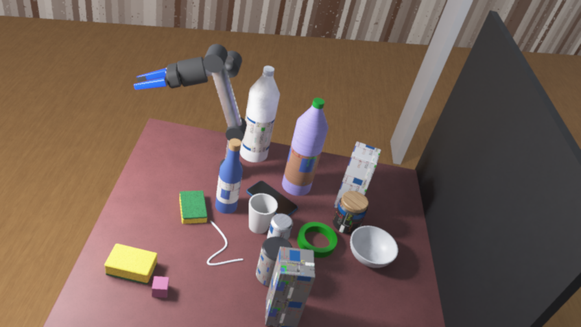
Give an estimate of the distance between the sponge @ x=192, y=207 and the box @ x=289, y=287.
0.42 m.
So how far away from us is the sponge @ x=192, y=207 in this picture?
1.32 m.
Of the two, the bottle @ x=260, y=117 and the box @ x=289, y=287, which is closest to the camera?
The box.
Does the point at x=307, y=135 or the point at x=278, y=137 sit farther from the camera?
The point at x=278, y=137.
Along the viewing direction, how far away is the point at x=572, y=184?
0.83 m.
